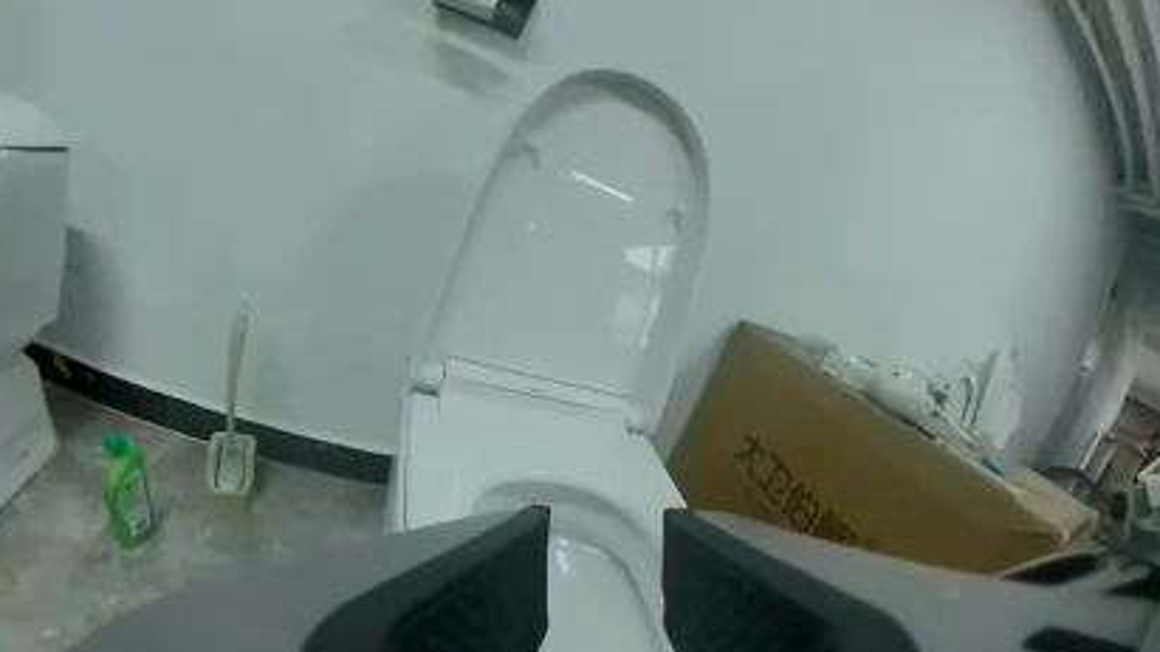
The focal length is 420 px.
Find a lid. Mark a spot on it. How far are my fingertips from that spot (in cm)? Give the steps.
Where the fingertips would meet: pixel (634, 504), depth ~ 11.0 cm
Lid: pixel (577, 263), depth ~ 63.7 cm
Forward = object depth - fingertip depth = 63.7 - 11.0 = 52.7 cm
Right of the fingertips ~ -5.1 cm
Down from the fingertips ~ -12.1 cm
Distance = sqrt(forward**2 + right**2 + down**2) = sqrt(52.7**2 + (-5.1)**2 + (-12.1)**2) = 54.3 cm
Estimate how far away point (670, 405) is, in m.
1.076
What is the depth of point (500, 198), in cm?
57.5
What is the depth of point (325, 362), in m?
0.775
